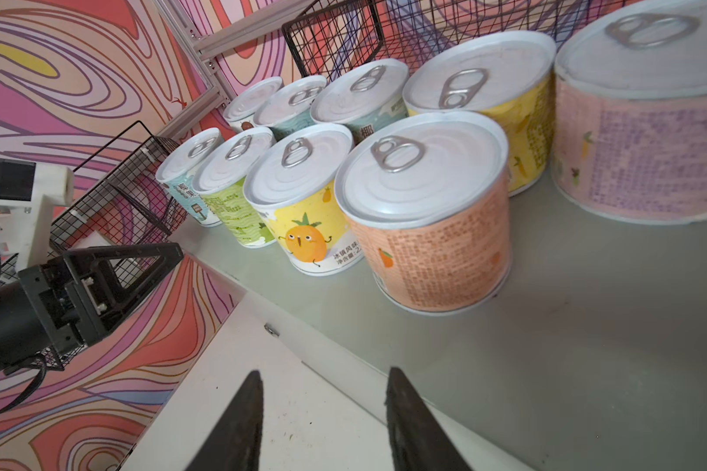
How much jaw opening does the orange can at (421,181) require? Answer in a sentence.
The estimated width of the orange can at (421,181) is 6.6 centimetres.
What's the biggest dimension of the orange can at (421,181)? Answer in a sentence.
The span of the orange can at (421,181) along its longest direction is 9.5 centimetres.
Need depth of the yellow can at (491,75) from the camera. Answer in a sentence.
The camera is separated from the yellow can at (491,75) by 15.5 centimetres.
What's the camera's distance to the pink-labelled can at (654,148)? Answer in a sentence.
The distance between the camera and the pink-labelled can at (654,148) comes out to 11.3 centimetres.
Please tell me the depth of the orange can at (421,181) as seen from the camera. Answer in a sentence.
The camera is separated from the orange can at (421,181) by 12.2 centimetres.
